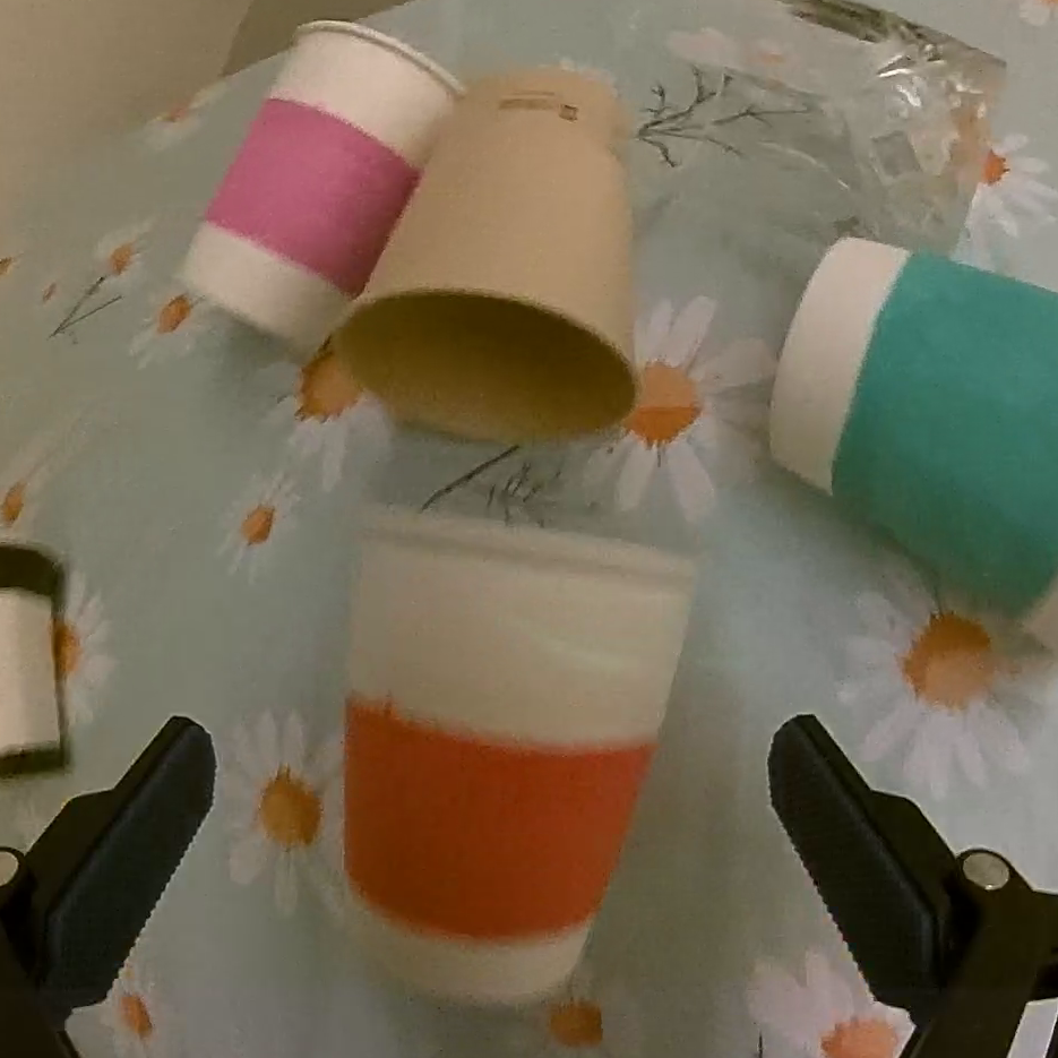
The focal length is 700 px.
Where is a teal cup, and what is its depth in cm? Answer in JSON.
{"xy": [994, 453], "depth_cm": 9.0}
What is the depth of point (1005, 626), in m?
0.13
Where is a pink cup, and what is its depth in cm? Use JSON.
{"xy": [314, 201], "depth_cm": 17.4}
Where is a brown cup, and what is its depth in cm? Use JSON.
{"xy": [518, 293], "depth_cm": 12.3}
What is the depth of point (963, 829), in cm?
12.2
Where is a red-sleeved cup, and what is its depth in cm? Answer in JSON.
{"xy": [495, 781], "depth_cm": 10.8}
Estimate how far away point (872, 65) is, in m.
0.11
